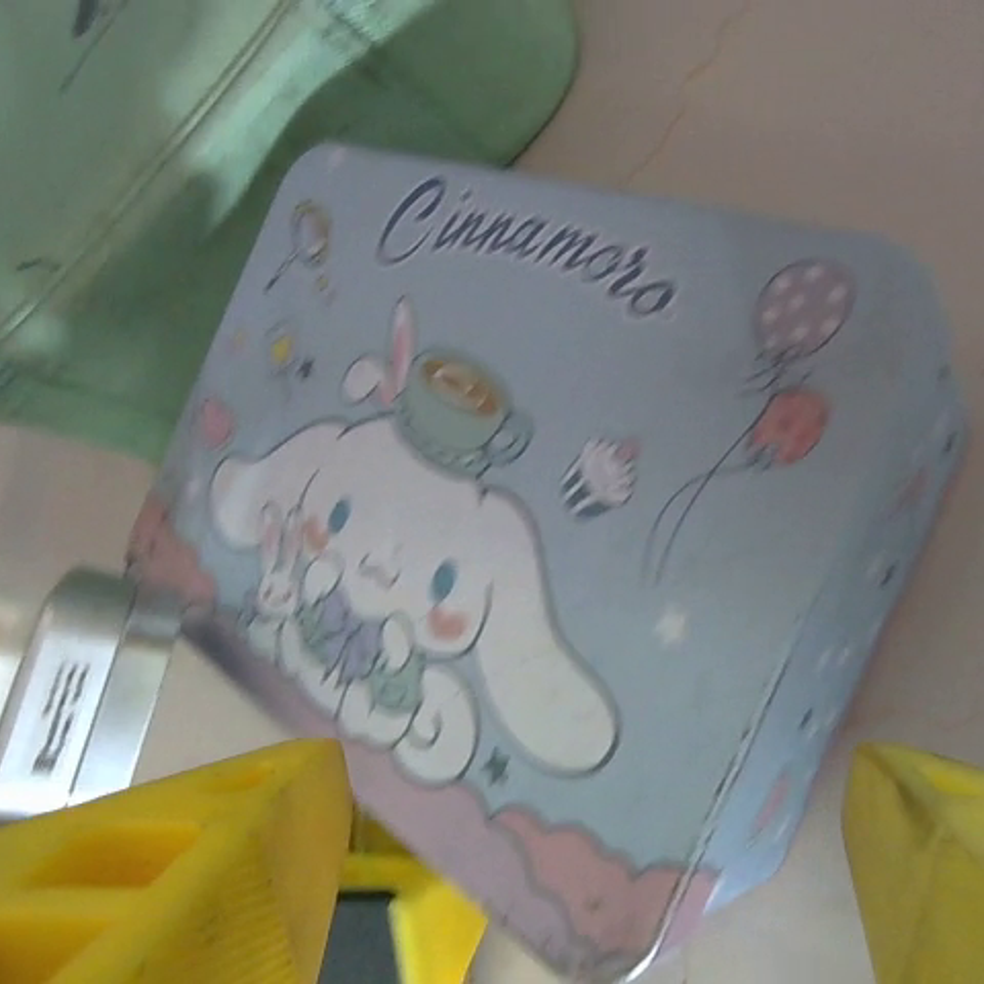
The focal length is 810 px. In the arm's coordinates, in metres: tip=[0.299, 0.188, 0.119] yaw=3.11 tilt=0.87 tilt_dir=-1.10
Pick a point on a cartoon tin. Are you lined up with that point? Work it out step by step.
Cartoon tin: pixel (550, 472)
Spot straight below the gripper: (710, 765)
Offset right in the image ≈ -0.029 m
Offset up in the image ≈ 0.050 m
Image right, in the arm's axes = (cos(yaw), sin(yaw)) = (cos(3.11), sin(3.11)) = (-1.000, 0.032)
Image up, in the arm's axes = (-sin(yaw), cos(yaw)) = (-0.032, -1.000)
Move = offset right · image right + offset up · image up = -0.029 · (-1.000, 0.032) + 0.050 · (-0.032, -1.000) = (0.027, -0.051) m
Goal = tip + move = (0.299, 0.188) + (0.027, -0.051) = (0.326, 0.137) m
Distance to move = √(0.027² + (-0.051)²) = 0.058 m
Lined up (within 0.02 m)? 0.058 ≥ 0.02, so no
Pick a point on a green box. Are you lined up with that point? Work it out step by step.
Green box: pixel (160, 165)
Spot straight below the gripper: (710, 765)
Offset right in the image ≈ -0.159 m
Offset up in the image ≈ 0.159 m
Image right, in the arm's axes = (cos(yaw), sin(yaw)) = (cos(3.11), sin(3.11)) = (-1.000, 0.032)
Image up, in the arm's axes = (-sin(yaw), cos(yaw)) = (-0.032, -1.000)
Move = offset right · image right + offset up · image up = -0.159 · (-1.000, 0.032) + 0.159 · (-0.032, -1.000) = (0.154, -0.164) m
Goal = tip + move = (0.299, 0.188) + (0.154, -0.164) = (0.453, 0.024) m
Distance to move = √(0.154² + (-0.164)²) = 0.225 m
Lined up (within 0.02 m)? 0.225 ≥ 0.02, so no
